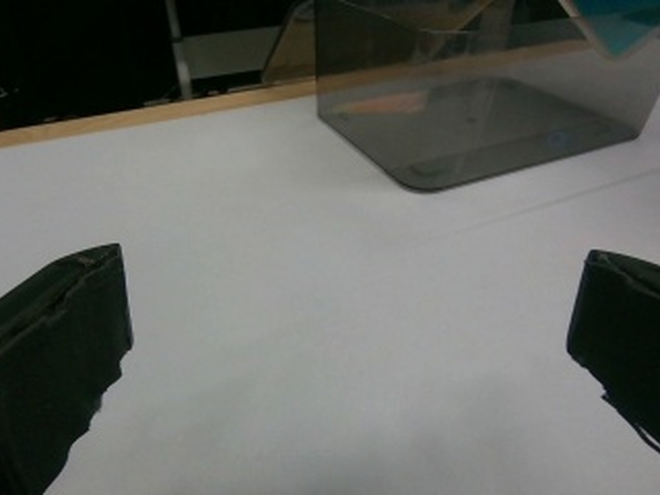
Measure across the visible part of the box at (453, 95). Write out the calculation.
Actual span ≈ 25.3 cm
Edges: (318, 95), (656, 95)
Apparent span = 656 - 318 = 338 px
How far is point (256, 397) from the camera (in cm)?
18.0
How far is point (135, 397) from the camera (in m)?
0.181
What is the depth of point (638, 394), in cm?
7.4
